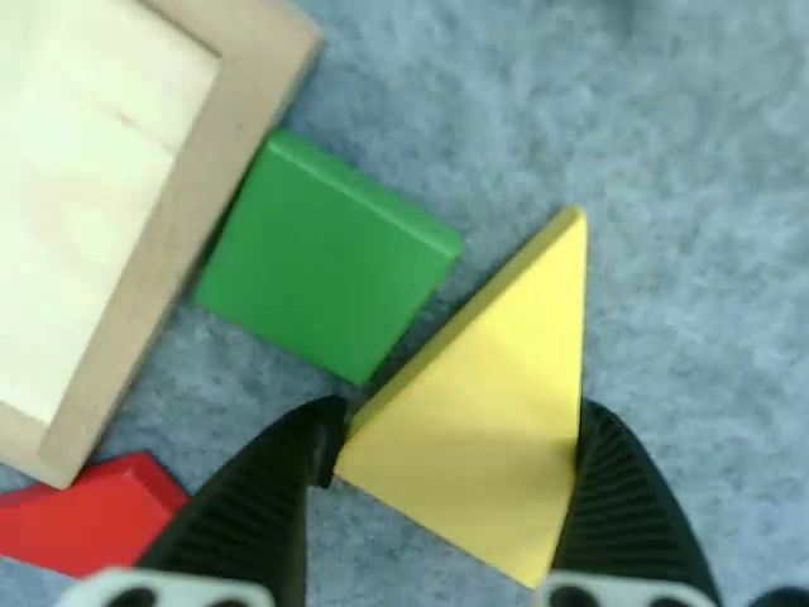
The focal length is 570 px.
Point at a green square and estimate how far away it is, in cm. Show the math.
Position in the image: (322, 259)
Opposite edges: (231, 209), (412, 316)
Span in the image = √((412 - 231)² + (316 - 209)²) = 210 px
Actual span ≈ 3.4 cm
Depth = focal length · actual span / span in the image = 570 · 3.4 / 210 = 9.2 cm
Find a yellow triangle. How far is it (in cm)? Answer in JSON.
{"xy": [488, 393], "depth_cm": 9.9}
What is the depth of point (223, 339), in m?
0.114
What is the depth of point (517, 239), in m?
0.097
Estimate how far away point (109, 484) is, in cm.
12.9
